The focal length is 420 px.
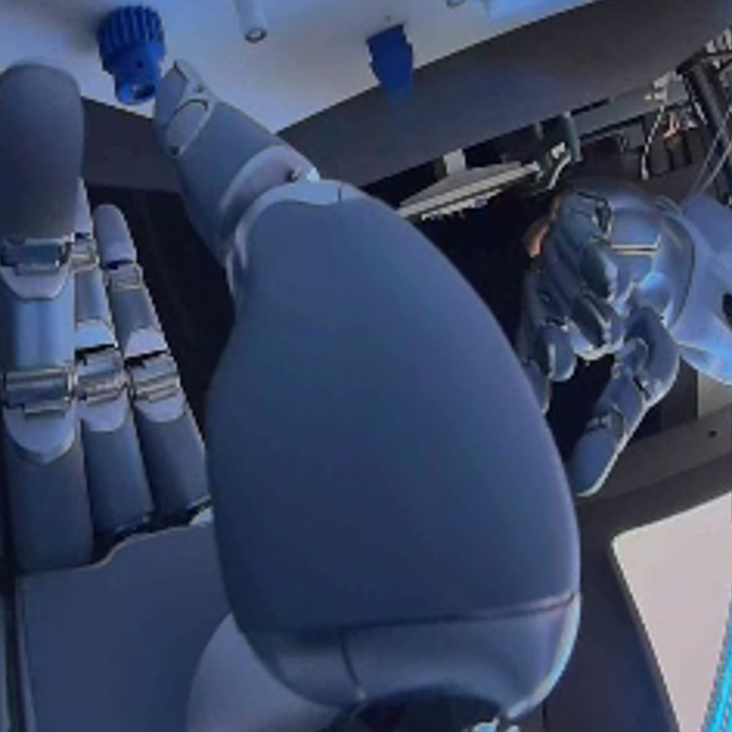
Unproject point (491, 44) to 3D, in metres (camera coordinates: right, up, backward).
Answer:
(0.086, 0.148, -0.225)

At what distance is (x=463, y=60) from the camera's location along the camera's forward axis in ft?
0.78

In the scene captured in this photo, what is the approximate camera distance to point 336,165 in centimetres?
42.3

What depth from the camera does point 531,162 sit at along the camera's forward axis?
1444 millimetres

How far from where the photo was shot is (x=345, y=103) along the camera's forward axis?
9.89 inches

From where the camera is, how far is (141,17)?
0.291 feet

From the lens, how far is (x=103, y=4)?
8.0 centimetres

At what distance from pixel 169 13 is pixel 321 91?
0.12 metres

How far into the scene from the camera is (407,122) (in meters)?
0.35

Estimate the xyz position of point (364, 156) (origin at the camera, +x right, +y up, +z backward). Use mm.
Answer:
(4, 176, -427)

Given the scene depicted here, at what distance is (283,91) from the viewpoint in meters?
0.19

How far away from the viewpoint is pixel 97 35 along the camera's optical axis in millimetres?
90

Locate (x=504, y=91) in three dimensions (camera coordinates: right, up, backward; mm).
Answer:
(132, 182, -335)

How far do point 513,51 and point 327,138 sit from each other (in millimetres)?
152

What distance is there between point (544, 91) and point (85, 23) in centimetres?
41.8

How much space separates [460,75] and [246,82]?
0.17m
